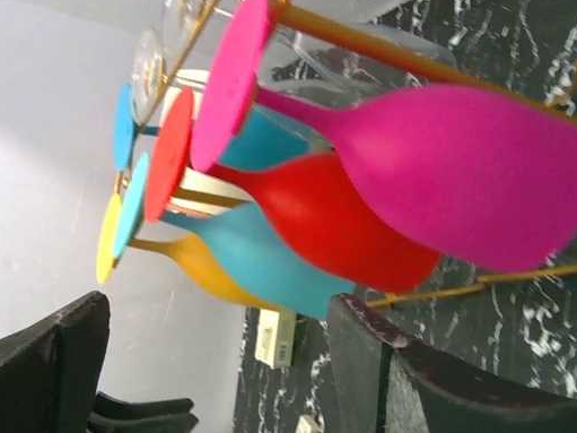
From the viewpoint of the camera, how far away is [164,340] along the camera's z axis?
872 mm

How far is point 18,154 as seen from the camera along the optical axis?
2.485 feet

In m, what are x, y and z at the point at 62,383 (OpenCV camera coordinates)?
(-0.049, 0.036, 0.100)

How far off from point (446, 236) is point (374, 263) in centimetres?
6.4

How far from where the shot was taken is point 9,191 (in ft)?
2.46

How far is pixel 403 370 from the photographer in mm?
85

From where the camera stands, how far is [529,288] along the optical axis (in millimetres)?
448

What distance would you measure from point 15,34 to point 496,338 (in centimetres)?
80.3

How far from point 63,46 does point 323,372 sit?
66.3 centimetres

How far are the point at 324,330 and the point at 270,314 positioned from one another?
0.10 meters

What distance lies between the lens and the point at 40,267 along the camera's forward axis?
2.533 feet

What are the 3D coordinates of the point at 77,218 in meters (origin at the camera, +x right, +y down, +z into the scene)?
(-0.359, 0.004, 0.801)

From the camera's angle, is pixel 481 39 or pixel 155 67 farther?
pixel 481 39

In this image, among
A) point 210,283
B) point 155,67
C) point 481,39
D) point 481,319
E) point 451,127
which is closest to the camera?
point 451,127

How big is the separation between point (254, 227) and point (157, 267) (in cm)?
57.3

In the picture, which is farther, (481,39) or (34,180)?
(34,180)

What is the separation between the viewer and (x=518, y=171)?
0.711ft

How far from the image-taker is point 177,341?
0.89 m

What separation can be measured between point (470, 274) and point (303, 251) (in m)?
0.28

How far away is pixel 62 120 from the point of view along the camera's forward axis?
791mm

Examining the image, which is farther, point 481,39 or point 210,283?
point 481,39

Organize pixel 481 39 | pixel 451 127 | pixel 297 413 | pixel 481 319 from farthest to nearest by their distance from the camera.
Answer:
1. pixel 297 413
2. pixel 481 39
3. pixel 481 319
4. pixel 451 127

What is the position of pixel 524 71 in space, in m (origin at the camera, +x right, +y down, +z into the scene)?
(0.219, -0.135, 0.487)
